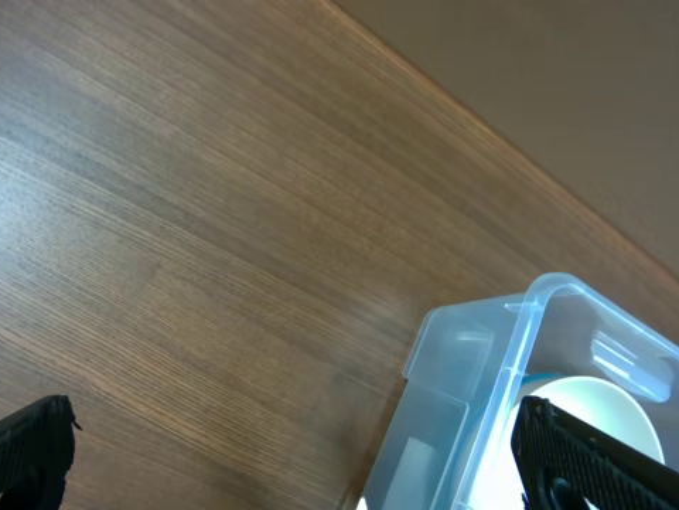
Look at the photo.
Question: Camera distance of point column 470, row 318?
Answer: 35.4 centimeters

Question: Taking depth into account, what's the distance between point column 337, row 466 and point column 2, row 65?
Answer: 39.1 centimeters

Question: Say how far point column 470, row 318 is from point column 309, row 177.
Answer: 17.0 centimeters

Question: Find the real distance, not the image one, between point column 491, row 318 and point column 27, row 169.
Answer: 34.0 centimeters

